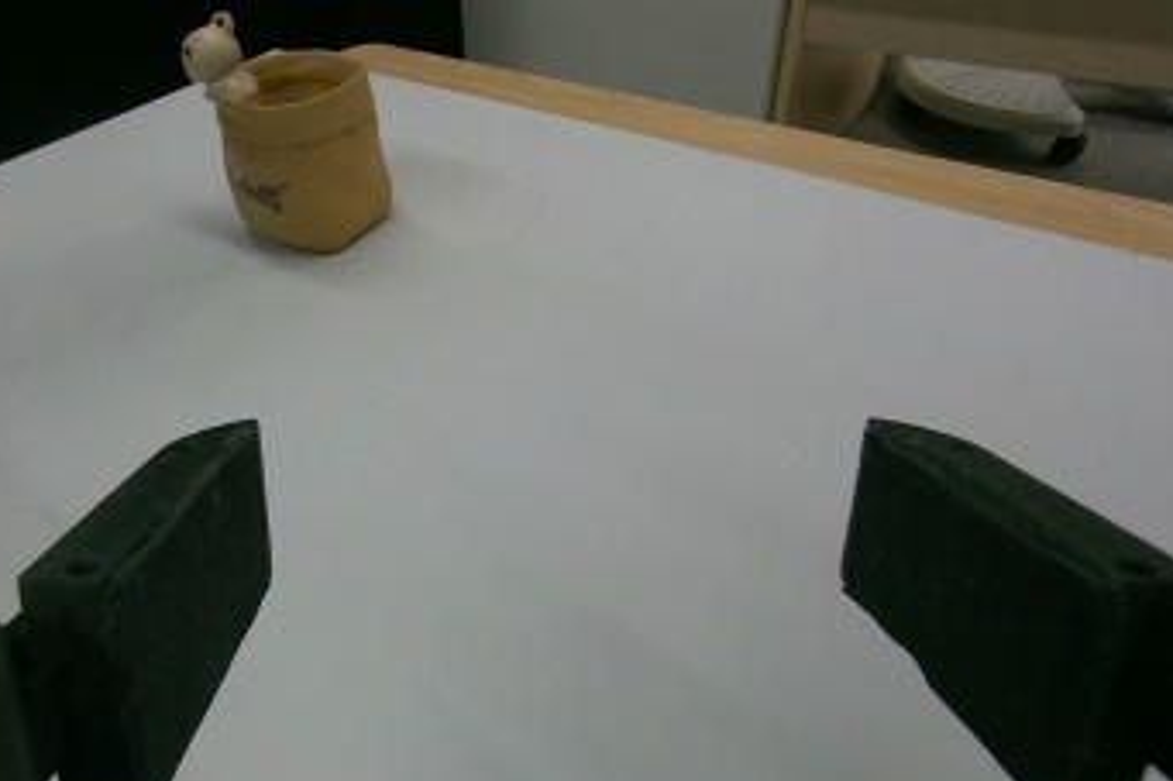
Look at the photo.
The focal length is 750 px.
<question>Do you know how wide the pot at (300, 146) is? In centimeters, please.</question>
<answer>7.4 cm.</answer>
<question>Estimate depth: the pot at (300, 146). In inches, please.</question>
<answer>13.4 in.</answer>
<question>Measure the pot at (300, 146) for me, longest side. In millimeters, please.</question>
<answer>105 mm.</answer>
